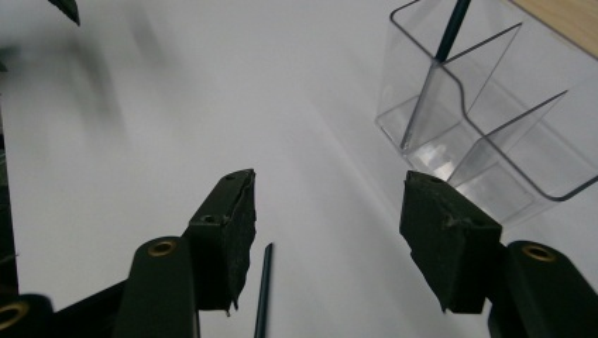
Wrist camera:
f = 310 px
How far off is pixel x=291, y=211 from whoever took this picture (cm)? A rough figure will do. 24 cm.
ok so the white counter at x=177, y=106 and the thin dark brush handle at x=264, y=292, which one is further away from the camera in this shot The white counter.
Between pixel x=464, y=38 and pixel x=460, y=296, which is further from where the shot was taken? Pixel x=464, y=38.
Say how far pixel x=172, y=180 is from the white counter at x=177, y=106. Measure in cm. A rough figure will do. 8 cm.
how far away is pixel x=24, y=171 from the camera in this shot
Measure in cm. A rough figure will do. 30 cm.
